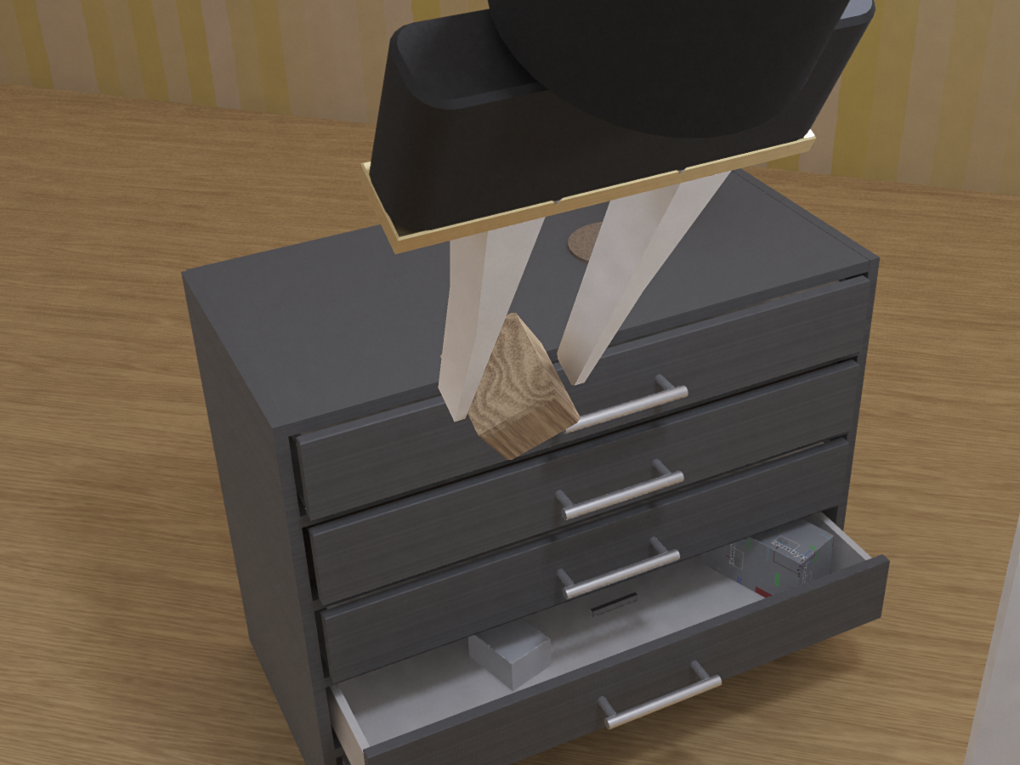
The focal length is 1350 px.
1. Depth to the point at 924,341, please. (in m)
The camera is 2.11 metres from the point at 924,341.
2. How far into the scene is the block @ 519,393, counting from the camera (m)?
Depth: 0.40 metres.
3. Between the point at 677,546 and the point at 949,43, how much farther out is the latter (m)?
1.06 metres behind.
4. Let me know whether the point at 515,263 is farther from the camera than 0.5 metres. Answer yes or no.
No
